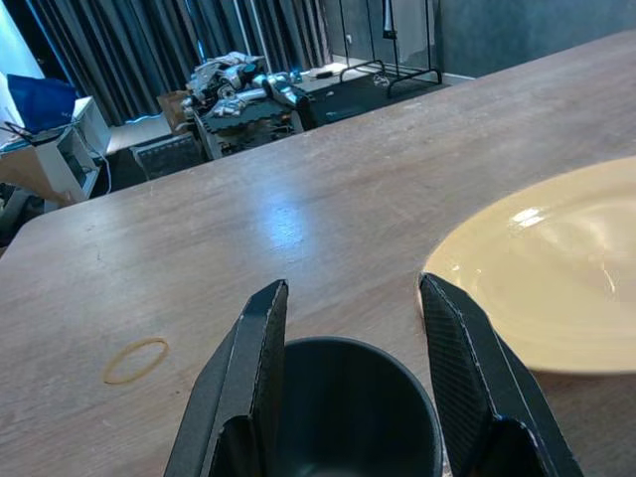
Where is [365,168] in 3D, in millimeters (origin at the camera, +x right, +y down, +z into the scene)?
(52, -81, 486)

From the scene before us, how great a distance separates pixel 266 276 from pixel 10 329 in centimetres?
23.4

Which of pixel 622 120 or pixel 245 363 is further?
pixel 622 120

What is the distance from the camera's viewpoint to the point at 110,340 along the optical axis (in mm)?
308

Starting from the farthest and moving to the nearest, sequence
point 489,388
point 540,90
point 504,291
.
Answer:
point 540,90 → point 504,291 → point 489,388

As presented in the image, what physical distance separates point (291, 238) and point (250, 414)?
313 millimetres

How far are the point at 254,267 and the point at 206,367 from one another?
0.274m

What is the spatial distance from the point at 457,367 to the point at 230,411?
0.044 metres

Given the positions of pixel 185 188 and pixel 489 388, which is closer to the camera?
pixel 489 388

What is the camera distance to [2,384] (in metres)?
0.291

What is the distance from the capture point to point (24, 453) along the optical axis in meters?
0.232

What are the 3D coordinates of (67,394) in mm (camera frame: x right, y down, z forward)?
(-170, 106, 268)

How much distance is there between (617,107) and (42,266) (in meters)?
0.683

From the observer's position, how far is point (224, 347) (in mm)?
80

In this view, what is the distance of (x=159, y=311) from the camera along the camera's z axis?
327 mm

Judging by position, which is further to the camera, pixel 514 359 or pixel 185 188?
pixel 185 188

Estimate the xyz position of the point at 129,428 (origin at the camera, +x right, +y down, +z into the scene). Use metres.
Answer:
(-0.111, 0.112, 0.233)

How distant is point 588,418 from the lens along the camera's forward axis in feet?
0.589

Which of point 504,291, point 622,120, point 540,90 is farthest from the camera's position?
point 540,90

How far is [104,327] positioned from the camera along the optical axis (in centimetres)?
32.3

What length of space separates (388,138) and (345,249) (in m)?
0.272

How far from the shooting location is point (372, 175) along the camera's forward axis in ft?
1.524

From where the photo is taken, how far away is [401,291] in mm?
275
